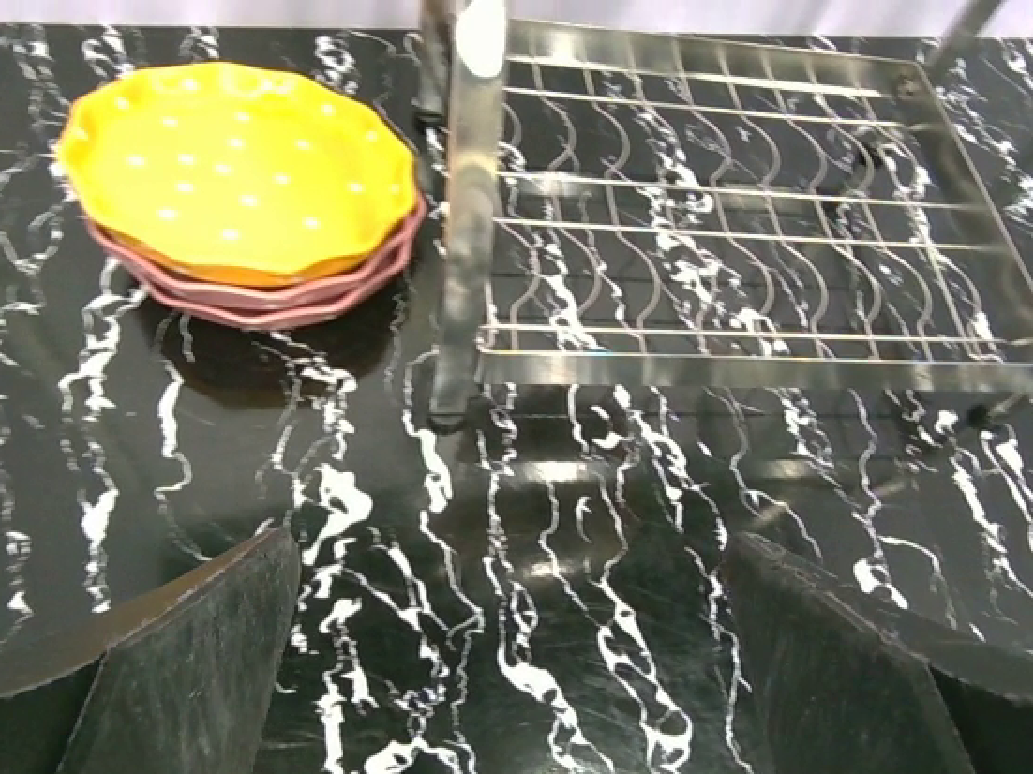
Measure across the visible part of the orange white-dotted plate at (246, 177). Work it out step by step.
True span ≈ 19.2 cm
Edges: (59, 147), (413, 202)
Apparent span = √((413 − 59)² + (202 − 147)²) = 358 px
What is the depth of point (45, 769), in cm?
6.8
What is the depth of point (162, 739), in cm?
9.1
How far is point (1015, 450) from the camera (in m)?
0.499
